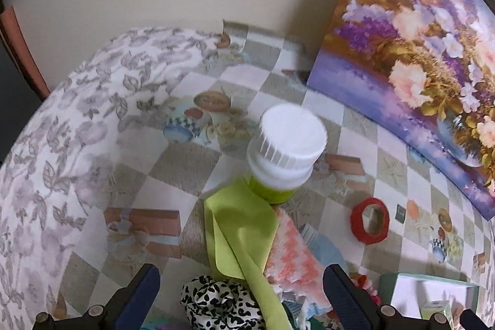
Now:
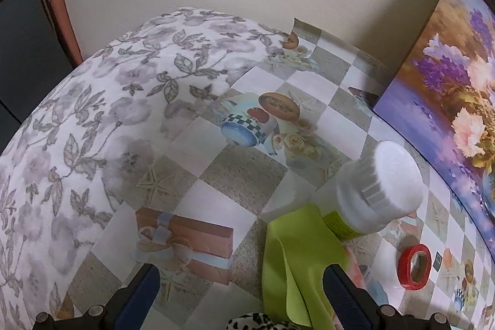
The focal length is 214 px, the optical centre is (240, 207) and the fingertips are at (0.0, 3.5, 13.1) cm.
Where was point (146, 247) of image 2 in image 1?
[114, 238]
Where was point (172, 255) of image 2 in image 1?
[134, 241]
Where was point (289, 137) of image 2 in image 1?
[221, 126]
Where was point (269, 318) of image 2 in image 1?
[211, 278]
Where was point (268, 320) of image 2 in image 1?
[210, 280]
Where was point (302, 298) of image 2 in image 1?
[234, 255]
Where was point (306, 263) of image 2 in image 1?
[237, 226]
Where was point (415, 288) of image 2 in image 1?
[375, 241]
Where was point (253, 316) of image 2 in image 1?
[199, 279]
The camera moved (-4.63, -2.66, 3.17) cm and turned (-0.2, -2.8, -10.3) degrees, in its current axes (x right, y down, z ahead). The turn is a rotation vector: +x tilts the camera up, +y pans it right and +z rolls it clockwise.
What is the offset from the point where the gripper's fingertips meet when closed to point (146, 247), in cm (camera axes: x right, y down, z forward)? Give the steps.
Same point in image 1: (114, 238)
Lens distortion: too large to triangulate
Depth by eye ≈ 17.6 cm
Right of the camera ≈ -8.4 cm
Down from the camera ≈ 3.6 cm
From the fingertips = (right, down, depth) - fingertips = (-8.4, 3.6, 17.6) - (0.0, 3.5, 13.1) = (-8.4, 0.1, 4.5) cm
Would the fingertips close on that exact spot? no
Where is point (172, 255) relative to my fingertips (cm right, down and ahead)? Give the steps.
Same point in image 1: (134, 241)
Lens distortion: large, but it has little effect on this depth
Corrected for the turn = (134, 241) rotated by (0.2, 2.8, 10.3) degrees = (143, 221)
Parallax in y = 221 - 255 = -34 px
Pixels from centre = 221 - 207 = 14 px
Depth = (focal length · move down - pixels from centre · move ahead) / parallax = (214 · (-2.66) - 14 · 3.17) / (-34) = (-569.24 - 44.38) / (-34) = -613.62 / (-34) = 18.0 cm
Right of the camera ≈ -6.0 cm
Down from the camera ≈ 4.3 cm
From the fingertips = (right, down, depth) - fingertips = (-6.0, 4.3, 18.0) - (0.0, 3.5, 13.1) = (-6.0, 0.8, 4.9) cm
Would the fingertips close on that exact spot? no
